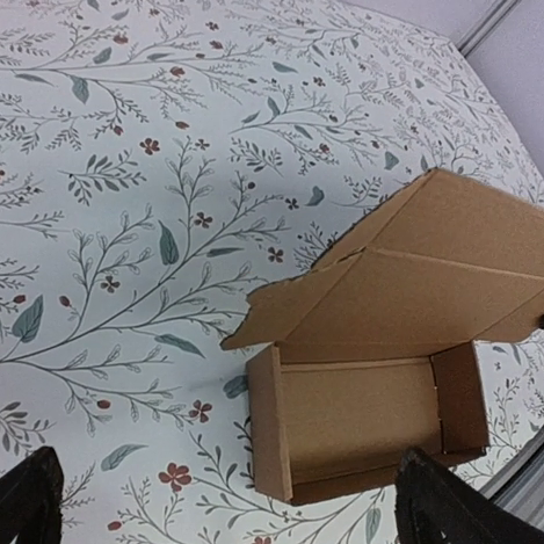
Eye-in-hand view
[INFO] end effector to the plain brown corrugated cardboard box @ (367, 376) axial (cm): 16.7
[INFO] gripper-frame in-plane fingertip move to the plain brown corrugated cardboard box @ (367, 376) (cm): right: 10.7, down: 10.8
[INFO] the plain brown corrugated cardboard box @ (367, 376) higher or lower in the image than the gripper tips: higher
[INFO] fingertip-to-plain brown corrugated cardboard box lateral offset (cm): right: 10.7
